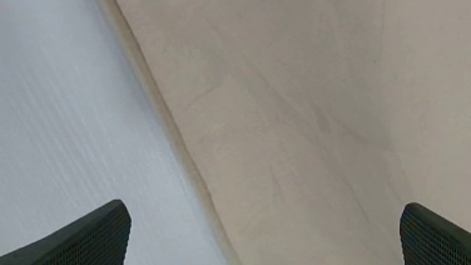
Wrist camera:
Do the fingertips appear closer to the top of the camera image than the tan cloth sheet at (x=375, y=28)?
No.
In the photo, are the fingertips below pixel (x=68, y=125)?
Yes.
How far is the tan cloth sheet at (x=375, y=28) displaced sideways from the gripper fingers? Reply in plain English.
6.1 cm right to line up with the tan cloth sheet at (x=375, y=28).
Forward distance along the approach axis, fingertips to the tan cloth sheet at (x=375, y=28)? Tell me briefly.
Approx. 15.0 cm.
